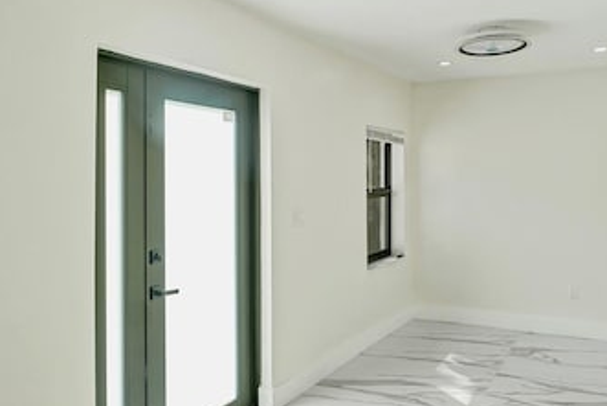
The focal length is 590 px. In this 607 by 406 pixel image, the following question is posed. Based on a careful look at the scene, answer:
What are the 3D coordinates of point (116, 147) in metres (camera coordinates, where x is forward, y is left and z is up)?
(2.71, 0.84, 0.25)

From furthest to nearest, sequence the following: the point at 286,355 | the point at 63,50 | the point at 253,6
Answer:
the point at 286,355, the point at 253,6, the point at 63,50

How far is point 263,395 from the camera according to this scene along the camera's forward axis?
3690 millimetres

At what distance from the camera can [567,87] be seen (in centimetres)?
518

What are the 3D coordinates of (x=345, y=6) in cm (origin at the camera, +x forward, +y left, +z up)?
(323, -24, 110)

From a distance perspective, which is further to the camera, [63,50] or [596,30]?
[596,30]

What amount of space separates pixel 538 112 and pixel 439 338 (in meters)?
2.23

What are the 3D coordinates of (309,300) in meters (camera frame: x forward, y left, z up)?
(4.09, -0.05, -0.65)

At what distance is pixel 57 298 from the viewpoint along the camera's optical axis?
2327 mm

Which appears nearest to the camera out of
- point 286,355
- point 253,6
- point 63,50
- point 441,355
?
point 63,50

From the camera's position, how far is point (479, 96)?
5567 mm

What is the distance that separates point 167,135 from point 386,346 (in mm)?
2893

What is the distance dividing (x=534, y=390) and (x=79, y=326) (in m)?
2.95

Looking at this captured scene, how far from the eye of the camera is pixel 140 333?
2881 mm

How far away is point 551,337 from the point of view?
207 inches

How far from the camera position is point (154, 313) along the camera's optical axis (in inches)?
117

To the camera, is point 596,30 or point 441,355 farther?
point 441,355

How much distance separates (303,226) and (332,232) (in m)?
0.46

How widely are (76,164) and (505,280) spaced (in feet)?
14.2

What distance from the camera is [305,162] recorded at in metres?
3.99

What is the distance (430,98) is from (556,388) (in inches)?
116

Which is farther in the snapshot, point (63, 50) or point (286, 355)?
point (286, 355)

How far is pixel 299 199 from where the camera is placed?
3.94 metres
